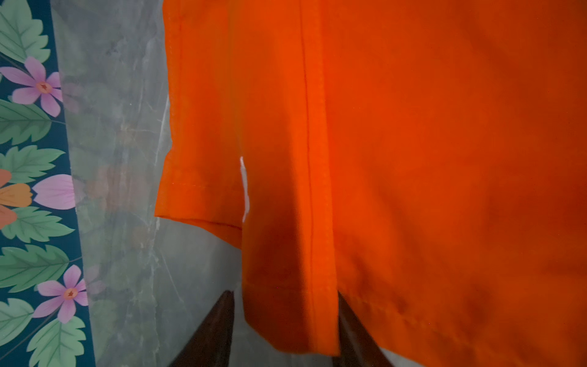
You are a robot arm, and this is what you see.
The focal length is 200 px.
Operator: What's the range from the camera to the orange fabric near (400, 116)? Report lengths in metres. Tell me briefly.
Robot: 0.073 m, roughly.
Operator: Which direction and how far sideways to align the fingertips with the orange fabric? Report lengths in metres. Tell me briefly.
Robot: 0.043 m right to line up with the orange fabric.
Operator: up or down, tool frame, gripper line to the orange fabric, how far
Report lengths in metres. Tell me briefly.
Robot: Offset is 0.076 m up.
